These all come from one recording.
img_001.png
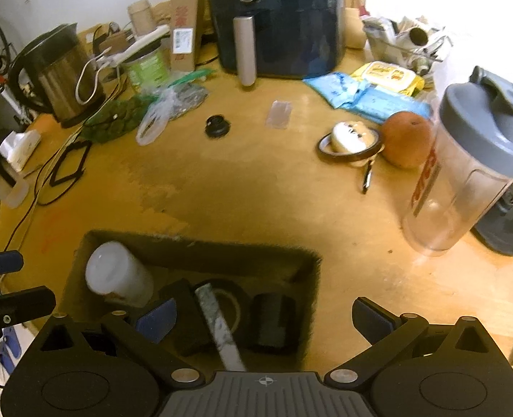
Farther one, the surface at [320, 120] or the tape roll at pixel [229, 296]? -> the surface at [320, 120]
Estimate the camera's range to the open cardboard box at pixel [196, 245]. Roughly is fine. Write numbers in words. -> twenty-two centimetres
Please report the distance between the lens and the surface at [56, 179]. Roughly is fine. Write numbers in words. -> forty-three centimetres
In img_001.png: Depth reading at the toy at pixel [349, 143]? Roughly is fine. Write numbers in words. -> thirty-one centimetres
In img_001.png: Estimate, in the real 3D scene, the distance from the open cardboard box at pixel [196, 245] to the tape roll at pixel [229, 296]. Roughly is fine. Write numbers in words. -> six centimetres
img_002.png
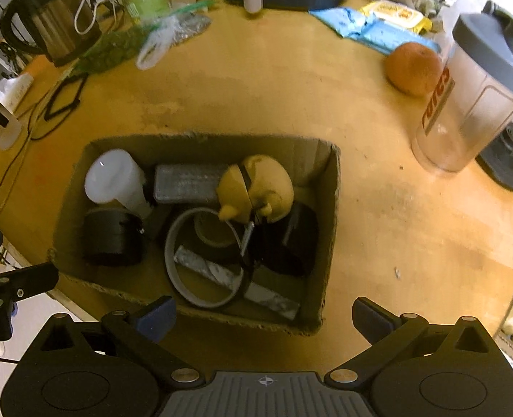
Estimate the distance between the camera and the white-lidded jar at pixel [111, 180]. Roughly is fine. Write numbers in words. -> twenty-one centimetres
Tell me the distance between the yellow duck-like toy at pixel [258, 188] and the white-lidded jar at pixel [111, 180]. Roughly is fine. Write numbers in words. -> fourteen centimetres
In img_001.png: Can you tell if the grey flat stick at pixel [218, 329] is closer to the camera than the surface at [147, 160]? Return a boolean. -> true
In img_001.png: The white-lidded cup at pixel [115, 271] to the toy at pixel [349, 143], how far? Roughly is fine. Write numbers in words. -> twenty-nine centimetres
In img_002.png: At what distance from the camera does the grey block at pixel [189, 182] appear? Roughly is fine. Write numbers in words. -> twenty-two centimetres
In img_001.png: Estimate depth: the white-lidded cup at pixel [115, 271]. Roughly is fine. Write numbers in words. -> twenty-two centimetres
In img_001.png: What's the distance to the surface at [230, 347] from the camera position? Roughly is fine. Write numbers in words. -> twenty centimetres
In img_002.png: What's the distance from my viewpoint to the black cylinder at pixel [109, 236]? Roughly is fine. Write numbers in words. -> twenty centimetres
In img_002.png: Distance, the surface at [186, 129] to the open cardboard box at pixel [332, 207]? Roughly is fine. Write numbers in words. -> twenty-one centimetres
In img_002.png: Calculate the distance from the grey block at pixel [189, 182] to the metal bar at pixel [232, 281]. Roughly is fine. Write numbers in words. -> nine centimetres
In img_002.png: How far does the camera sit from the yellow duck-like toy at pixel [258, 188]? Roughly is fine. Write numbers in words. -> seventeen centimetres
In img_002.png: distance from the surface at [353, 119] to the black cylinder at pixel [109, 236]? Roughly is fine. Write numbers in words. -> twenty-eight centimetres
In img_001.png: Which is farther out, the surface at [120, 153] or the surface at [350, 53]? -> the surface at [350, 53]
